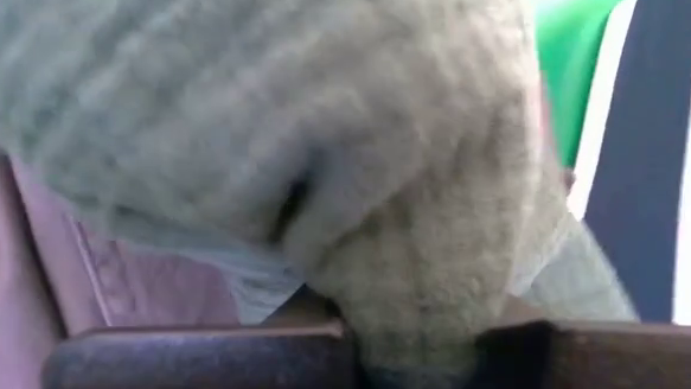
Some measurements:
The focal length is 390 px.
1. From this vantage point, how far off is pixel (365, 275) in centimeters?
7.1
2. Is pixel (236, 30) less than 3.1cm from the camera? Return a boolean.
False
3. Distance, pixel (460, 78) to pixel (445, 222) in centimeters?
2.7
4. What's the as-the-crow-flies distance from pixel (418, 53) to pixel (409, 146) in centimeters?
1.7
